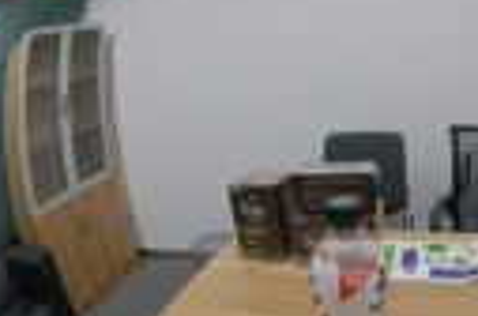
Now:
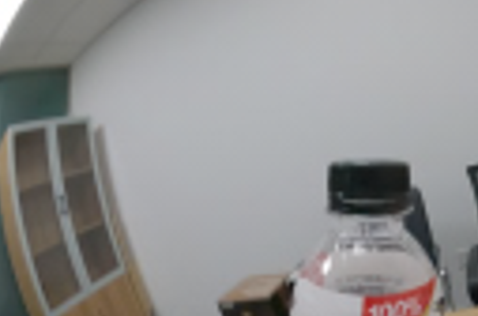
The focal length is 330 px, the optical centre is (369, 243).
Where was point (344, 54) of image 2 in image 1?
[361, 3]
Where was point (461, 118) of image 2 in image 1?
[455, 82]
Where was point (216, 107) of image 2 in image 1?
[230, 29]
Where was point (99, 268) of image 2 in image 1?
[87, 170]
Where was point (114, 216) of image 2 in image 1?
[110, 120]
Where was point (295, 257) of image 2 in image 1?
hidden
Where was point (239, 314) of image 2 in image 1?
[245, 197]
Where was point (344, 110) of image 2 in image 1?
[349, 53]
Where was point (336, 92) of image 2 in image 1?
[346, 35]
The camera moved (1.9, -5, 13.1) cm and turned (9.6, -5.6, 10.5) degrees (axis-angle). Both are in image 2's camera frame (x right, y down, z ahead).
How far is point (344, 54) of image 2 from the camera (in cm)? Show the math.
In image 1: (361, 3)
Lens distortion: too large to triangulate
Estimated depth ≈ 140.2 cm
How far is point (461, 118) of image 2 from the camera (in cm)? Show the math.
In image 1: (455, 82)
Lens distortion: too large to triangulate
Estimated depth ≈ 144.3 cm
